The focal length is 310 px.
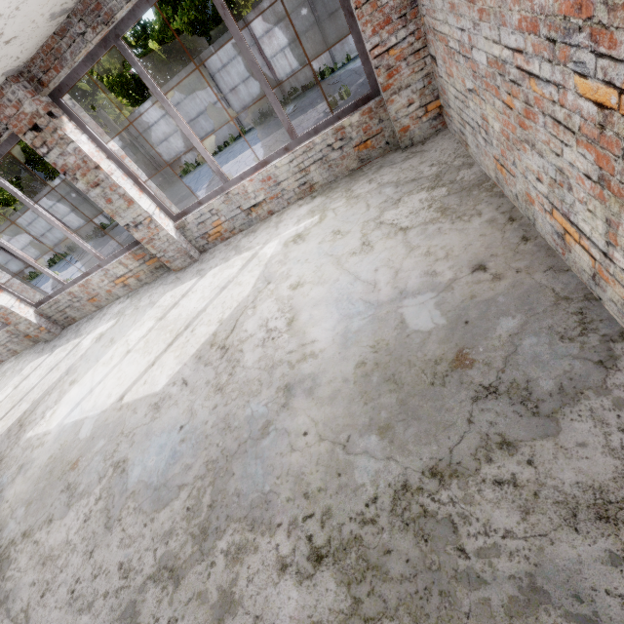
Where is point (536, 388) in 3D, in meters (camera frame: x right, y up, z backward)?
(1.32, -0.45, -1.84)

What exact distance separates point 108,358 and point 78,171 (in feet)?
9.56

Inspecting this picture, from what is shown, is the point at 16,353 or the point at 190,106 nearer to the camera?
the point at 16,353

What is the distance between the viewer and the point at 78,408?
4652 millimetres

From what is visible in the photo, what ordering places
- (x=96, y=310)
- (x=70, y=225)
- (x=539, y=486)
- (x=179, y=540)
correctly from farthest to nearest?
(x=70, y=225)
(x=96, y=310)
(x=179, y=540)
(x=539, y=486)

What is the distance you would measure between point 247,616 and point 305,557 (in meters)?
0.48

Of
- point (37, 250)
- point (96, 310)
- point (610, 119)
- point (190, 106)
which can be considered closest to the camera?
point (610, 119)

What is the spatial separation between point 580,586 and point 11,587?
4.70m

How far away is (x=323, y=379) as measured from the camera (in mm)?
2670

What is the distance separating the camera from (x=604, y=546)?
1.35 metres

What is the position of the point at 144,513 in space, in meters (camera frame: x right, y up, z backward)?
(-1.49, -1.79, -2.77)

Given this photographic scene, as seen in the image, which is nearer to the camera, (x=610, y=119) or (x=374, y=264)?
(x=610, y=119)

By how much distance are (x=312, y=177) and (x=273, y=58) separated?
14.9 metres

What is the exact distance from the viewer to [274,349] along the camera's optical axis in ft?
10.6

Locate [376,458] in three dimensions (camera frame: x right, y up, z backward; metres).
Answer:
(0.43, -0.97, -2.05)

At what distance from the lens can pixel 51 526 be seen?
332cm

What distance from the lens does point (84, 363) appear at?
18.4ft

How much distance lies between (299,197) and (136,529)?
4667 mm

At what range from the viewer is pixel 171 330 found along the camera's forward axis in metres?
4.67

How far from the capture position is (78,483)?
3.53 m

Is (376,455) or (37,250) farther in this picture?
(37,250)

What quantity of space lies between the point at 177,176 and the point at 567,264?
840 inches

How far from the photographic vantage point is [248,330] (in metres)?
3.67
